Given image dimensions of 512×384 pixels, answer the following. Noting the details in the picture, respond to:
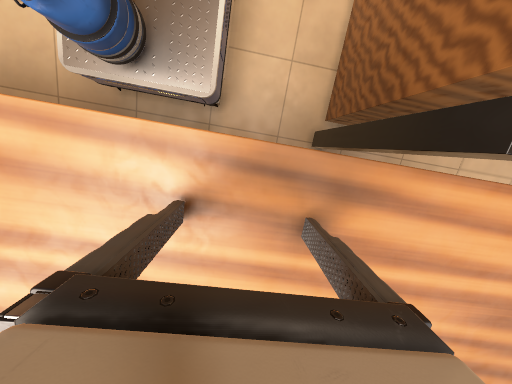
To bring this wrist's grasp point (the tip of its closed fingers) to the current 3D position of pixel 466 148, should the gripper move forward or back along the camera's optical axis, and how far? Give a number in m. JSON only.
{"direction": "forward", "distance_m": 0.102}

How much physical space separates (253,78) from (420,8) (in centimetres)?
63.1

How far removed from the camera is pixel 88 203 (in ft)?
0.645

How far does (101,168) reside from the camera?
7.44 inches

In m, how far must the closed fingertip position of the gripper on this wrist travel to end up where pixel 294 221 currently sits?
0.055

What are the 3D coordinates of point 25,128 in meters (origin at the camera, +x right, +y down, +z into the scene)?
(-0.213, -0.059, 0.177)

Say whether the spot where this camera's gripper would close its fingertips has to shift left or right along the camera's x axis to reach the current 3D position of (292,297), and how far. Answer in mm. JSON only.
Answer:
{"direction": "right", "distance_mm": 25}

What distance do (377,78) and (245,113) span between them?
1.880 ft

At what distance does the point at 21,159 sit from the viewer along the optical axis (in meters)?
0.183

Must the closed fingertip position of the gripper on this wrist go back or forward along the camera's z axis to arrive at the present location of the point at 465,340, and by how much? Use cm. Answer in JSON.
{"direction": "forward", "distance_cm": 6.6}

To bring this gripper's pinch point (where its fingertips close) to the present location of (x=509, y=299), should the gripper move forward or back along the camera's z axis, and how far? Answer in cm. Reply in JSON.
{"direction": "forward", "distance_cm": 5.2}

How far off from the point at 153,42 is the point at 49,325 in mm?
869

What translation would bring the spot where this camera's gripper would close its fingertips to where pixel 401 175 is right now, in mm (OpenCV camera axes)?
(169, -48, 1)

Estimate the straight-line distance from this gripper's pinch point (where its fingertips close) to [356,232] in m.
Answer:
0.130

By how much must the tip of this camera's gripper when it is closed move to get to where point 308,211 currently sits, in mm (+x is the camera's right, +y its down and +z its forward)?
(70, -8, 6)

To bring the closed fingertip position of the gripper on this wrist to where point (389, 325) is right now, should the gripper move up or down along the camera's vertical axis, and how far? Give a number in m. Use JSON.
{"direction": "down", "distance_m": 0.017}

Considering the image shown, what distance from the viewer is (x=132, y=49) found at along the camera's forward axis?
0.602 metres

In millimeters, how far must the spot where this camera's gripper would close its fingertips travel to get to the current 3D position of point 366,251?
151

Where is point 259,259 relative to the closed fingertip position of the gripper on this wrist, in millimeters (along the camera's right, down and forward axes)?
(16, 49, 17)

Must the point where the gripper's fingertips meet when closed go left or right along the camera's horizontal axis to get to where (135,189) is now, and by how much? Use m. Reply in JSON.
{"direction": "left", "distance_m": 0.112}
